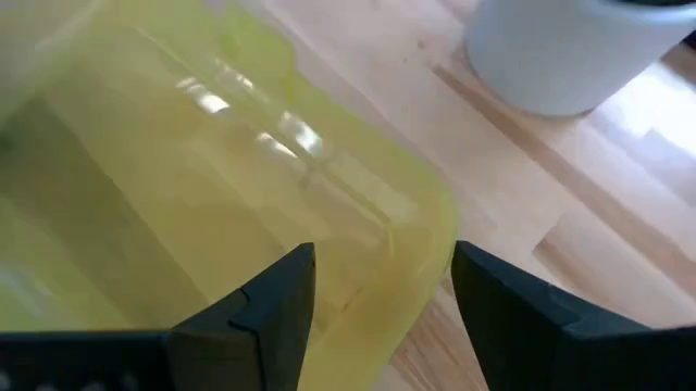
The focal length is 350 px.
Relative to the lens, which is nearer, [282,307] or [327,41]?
[282,307]

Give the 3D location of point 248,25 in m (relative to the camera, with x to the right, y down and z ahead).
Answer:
(-0.068, -0.111, 0.227)

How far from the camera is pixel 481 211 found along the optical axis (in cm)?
18.9

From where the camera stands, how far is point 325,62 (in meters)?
0.219

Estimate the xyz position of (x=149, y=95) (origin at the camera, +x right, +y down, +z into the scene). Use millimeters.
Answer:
(-122, -61, 208)

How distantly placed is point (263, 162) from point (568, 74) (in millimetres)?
168

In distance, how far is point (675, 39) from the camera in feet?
0.500

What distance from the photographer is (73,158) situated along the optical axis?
0.631 feet

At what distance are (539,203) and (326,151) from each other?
121 millimetres

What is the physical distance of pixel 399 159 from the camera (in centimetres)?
19.6

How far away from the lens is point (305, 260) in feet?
0.299

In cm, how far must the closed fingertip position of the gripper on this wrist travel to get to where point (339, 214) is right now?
7.8

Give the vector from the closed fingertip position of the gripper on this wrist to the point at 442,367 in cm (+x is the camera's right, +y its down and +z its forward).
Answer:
(3.1, 6.2, 5.4)

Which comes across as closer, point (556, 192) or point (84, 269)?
point (84, 269)

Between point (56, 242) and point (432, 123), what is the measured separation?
211 mm

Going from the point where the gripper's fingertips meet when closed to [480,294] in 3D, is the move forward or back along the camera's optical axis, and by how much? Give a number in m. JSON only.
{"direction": "back", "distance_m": 0.024}

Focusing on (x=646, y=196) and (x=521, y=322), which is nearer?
(x=521, y=322)

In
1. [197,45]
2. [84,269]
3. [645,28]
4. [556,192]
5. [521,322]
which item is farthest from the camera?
[197,45]

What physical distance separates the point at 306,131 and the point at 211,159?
0.180ft

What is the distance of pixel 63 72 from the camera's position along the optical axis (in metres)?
0.203

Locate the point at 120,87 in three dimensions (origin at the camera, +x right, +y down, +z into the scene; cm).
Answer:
(-13.9, -6.5, 20.8)

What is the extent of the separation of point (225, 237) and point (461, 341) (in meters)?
0.128

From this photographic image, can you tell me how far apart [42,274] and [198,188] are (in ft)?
0.271

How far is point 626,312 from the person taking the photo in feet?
0.570

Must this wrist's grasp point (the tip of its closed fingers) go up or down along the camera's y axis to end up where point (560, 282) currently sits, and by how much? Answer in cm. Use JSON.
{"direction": "down", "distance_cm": 2.6}

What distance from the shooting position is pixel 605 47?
0.525 feet

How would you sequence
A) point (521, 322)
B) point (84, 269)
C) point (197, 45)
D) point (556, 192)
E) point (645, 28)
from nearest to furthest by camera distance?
point (521, 322), point (645, 28), point (84, 269), point (556, 192), point (197, 45)
